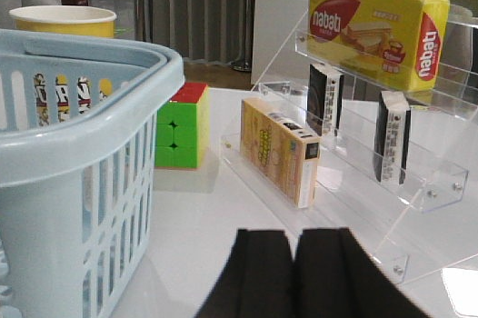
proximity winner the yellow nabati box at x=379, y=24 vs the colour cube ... the yellow nabati box
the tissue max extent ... 8.3cm
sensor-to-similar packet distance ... 49.6cm
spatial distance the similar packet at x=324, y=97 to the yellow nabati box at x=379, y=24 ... 9.5cm
